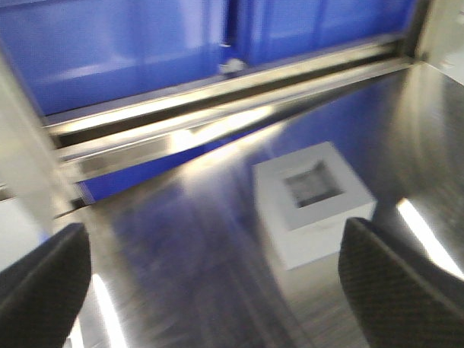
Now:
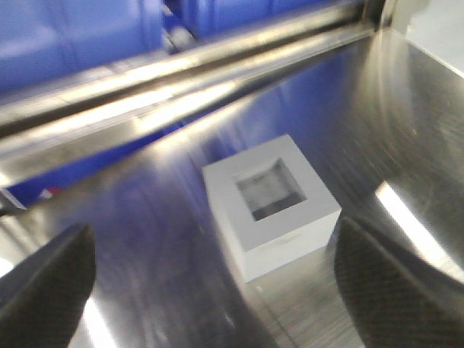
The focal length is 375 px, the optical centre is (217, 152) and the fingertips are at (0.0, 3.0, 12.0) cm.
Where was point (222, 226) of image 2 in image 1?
[266, 217]
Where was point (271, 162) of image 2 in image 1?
[313, 163]
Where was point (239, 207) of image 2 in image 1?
[284, 196]
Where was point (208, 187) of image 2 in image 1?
[257, 183]
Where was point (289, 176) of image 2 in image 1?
[329, 175]
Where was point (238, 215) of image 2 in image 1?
[283, 203]
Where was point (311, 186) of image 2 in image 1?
[349, 182]
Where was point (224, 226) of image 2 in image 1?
[268, 216]
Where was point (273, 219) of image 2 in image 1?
[314, 207]
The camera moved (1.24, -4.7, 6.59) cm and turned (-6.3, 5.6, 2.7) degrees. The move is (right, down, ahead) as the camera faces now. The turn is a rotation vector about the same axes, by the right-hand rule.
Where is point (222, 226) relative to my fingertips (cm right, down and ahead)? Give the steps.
Match in image 1: (266, 217)
Lens distortion: small
Corrected for the turn = (266, 217) rotated by (6.3, -5.6, -2.7) degrees = (231, 173)
Shift in y = 173 - 226 = -53 px
Pixels from centre = 173 - 152 = 21 px
Depth = (focal length × move down - pixels from centre × move ahead) / shift = (375 × (-4.7) - 21 × 6.59) / (-53) = (-1762.5 - 138.39) / (-53) = -1900.89 / (-53) = 35.9 cm
Right of the camera = (x - centre x) × depth / focal length = (222 - 217) × 35.9 / 375 = 0.5 cm
Down from the camera = (y - centre y) × depth / focal length = (226 - 152) × 35.9 / 375 = 7.1 cm
Offset = (right, down, depth) - fingertips = (0.5, 7.1, 35.9) - (0.0, 3.0, 12.0) = (0.5, 4.1, 23.9) cm
Between the fingers? no
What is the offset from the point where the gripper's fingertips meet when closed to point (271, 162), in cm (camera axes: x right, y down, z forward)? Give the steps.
Match in image 1: (313, 163)
Lens distortion: small
Corrected for the turn = (313, 163) rotated by (6.3, -5.6, -2.7) degrees = (274, 118)
Shift in y = 118 - 162 = -44 px
Pixels from centre = 118 - 152 = -34 px
Depth = (focal length × move down - pixels from centre × move ahead) / shift = (375 × (-4.7) - (-34) × 6.59) / (-44) = (-1762.5 - (-224.06)) / (-44) = -1538.44 / (-44) = 35.0 cm
Right of the camera = (x - centre x) × depth / focal length = (271 - 217) × 35.0 / 375 = 5.0 cm
Down from the camera = (y - centre y) × depth / focal length = (162 - 152) × 35.0 / 375 = 0.9 cm
Offset = (right, down, depth) - fingertips = (5.0, 0.9, 35.0) - (0.0, 3.0, 12.0) = (5.0, -2.1, 23.0) cm
Between the fingers? no
